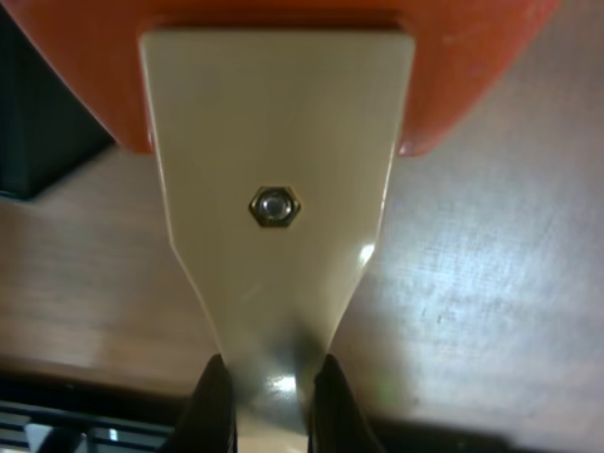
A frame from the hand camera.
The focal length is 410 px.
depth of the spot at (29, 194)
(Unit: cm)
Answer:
13.6cm
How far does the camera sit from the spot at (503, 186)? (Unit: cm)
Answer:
22.0cm
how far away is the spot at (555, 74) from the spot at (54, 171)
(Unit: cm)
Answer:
22.1cm
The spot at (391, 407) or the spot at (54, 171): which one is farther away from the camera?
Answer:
the spot at (391, 407)
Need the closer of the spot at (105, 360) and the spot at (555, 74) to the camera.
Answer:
the spot at (555, 74)
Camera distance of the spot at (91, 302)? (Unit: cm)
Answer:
25.9cm
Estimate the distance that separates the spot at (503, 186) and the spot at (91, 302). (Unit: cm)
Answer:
25.7cm
